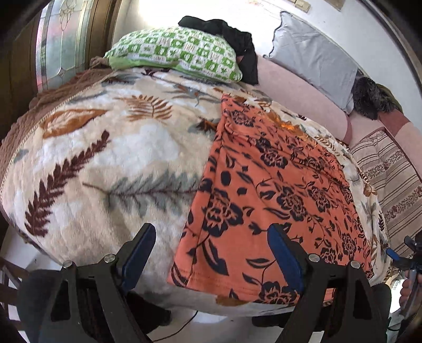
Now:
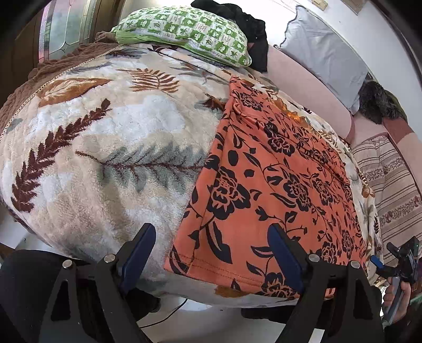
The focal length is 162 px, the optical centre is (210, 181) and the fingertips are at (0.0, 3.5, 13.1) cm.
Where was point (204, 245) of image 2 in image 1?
[201, 261]
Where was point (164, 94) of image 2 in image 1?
[159, 122]
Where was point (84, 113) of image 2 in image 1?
[86, 145]
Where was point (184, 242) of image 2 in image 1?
[183, 258]
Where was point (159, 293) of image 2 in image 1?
[167, 305]
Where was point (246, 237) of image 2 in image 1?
[240, 250]
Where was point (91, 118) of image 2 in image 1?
[94, 150]
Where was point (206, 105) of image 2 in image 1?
[199, 128]
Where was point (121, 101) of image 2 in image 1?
[119, 133]
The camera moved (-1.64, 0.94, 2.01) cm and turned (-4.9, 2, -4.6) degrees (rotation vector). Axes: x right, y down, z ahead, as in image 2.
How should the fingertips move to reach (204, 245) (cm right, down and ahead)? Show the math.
Same point in image 1: (201, 261)
Lens distortion: too large to triangulate
Depth ≈ 15.5 cm
Right of the camera ≈ -0.6 cm
Down from the camera ≈ 6.5 cm
From the fingertips = (right, down, depth) − fingertips = (-0.6, 6.5, 15.5) − (0.0, 3.5, 13.1) = (-0.6, 3.0, 2.4) cm
Would closing now pinch that exact spot? no
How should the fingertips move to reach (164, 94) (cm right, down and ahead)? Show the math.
Same point in image 1: (159, 122)
Lens distortion: too large to triangulate
Depth ≈ 23.3 cm
Right of the camera ≈ -7.6 cm
Down from the camera ≈ -14.5 cm
From the fingertips = (right, down, depth) − fingertips = (-7.6, -14.5, 23.3) − (0.0, 3.5, 13.1) = (-7.6, -18.0, 10.2) cm
Would closing now pinch that exact spot? no
